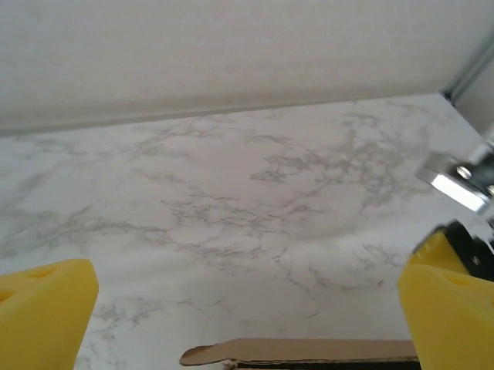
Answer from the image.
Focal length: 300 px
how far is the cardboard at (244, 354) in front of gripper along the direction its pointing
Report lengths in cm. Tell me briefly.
Roughly 4.7 centimetres.
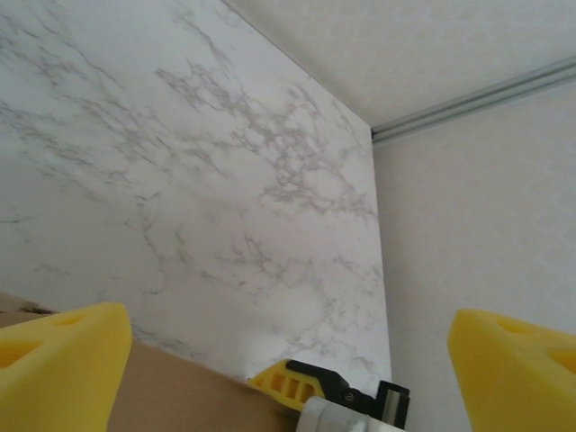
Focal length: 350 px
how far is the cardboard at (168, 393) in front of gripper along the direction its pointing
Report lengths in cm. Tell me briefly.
Roughly 3.1 centimetres.
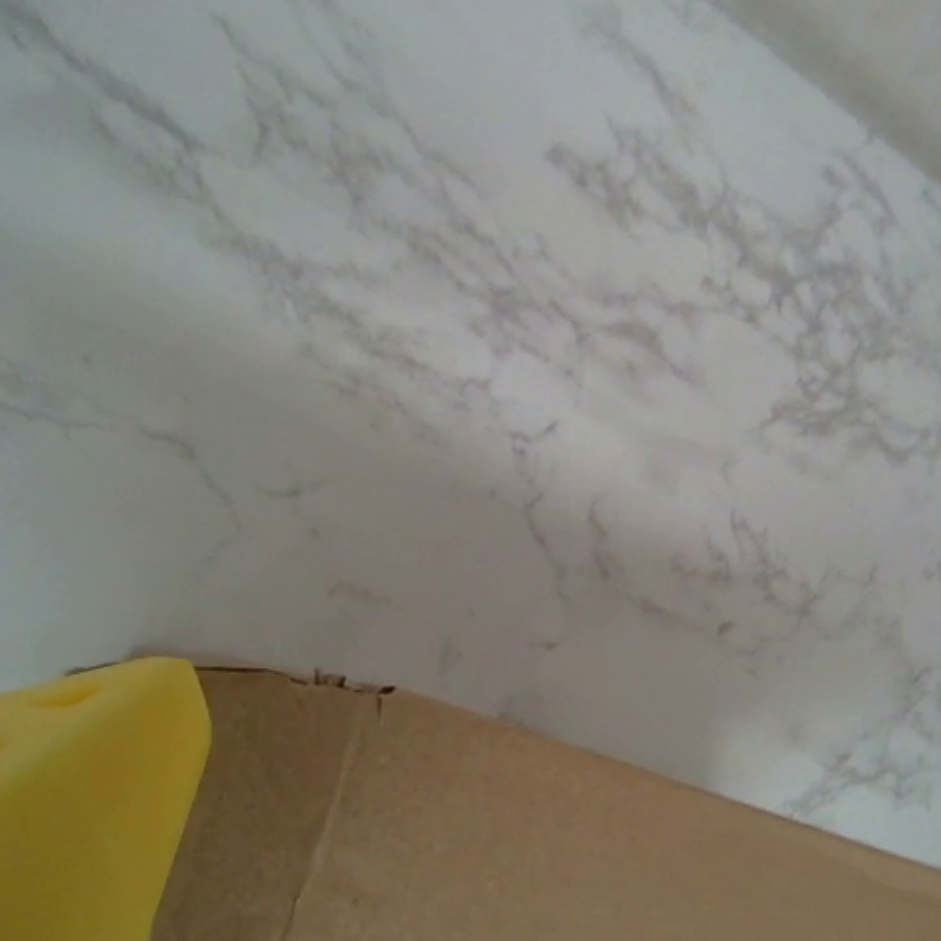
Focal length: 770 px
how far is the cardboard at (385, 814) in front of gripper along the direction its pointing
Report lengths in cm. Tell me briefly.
Roughly 11.1 centimetres.
